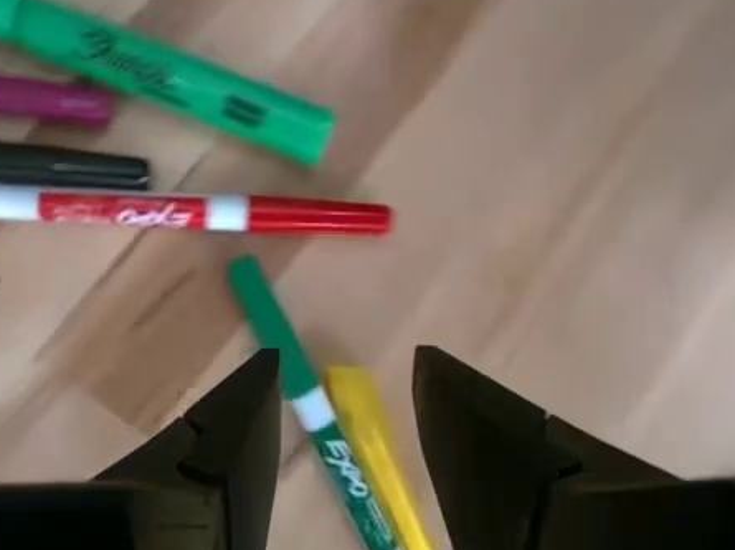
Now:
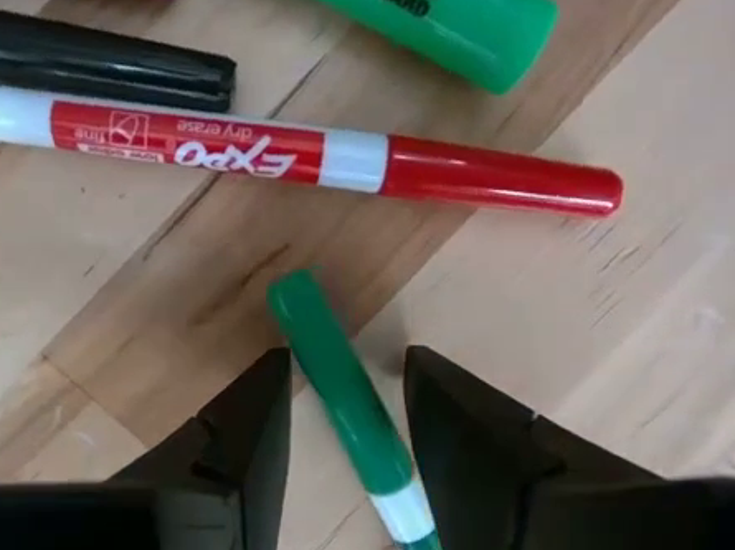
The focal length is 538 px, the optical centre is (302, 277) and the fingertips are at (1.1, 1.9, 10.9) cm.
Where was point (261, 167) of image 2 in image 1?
[172, 221]
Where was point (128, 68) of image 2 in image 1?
[85, 170]
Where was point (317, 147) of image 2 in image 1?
[205, 206]
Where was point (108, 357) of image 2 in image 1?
[79, 353]
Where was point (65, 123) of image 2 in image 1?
[47, 204]
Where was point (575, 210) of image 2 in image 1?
[368, 230]
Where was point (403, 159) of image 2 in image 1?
[258, 209]
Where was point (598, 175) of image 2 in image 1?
[379, 209]
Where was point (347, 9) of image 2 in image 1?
[215, 125]
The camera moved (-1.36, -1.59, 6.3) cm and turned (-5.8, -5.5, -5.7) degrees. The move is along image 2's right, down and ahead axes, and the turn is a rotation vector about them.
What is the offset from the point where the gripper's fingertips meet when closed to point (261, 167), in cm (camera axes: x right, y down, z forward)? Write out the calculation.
Match in image 1: (172, 221)
Lens distortion: small
With the camera's turn undone = (172, 221) rotated by (5.8, 5.5, 5.7) degrees = (233, 157)
Shift in x = 233 - 261 = -28 px
Pixels from centre = 233 - 302 = -69 px
Depth = (focal length · move right - pixels from centre · move ahead) / shift = (538 · (-1.36) - (-69) · 6.3) / (-28) = (-731.68 - (-434.7)) / (-28) = -296.98 / (-28) = 10.6 cm
Right of the camera = (x - centre x) · depth / focal length = (261 - 302) · 10.6 / 538 = -0.8 cm
Down from the camera = (y - centre y) · depth / focal length = (167 - 277) · 10.6 / 538 = -2.2 cm
From the fingertips = (right, down, depth) - fingertips = (-0.8, -2.2, 10.6) - (1.1, 1.9, 10.9) = (-1.9, -4.1, -0.3) cm
Would closing now pinch that exact spot? no
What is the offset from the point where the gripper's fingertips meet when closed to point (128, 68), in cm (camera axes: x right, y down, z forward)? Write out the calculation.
Match in image 1: (85, 170)
Lens distortion: small
With the camera's turn undone = (85, 170) rotated by (5.8, 5.5, 5.7) degrees = (152, 98)
Shift in y = 98 - 68 = 30 px
Pixels from centre = 98 - 277 = -179 px
Depth = (focal length · move down - pixels from centre · move ahead) / shift = (538 · (-1.59) - (-179) · 6.3) / 30 = (-855.42 - (-1127.7)) / 30 = 272.28 / 30 = 9.1 cm
Right of the camera = (x - centre x) · depth / focal length = (128 - 302) · 9.1 / 538 = -2.9 cm
Down from the camera = (y - centre y) · depth / focal length = (68 - 277) · 9.1 / 538 = -3.5 cm
From the fingertips = (right, down, depth) - fingertips = (-2.9, -3.5, 9.1) - (1.1, 1.9, 10.9) = (-4.0, -5.4, -1.8) cm
Would closing now pinch that exact spot? no
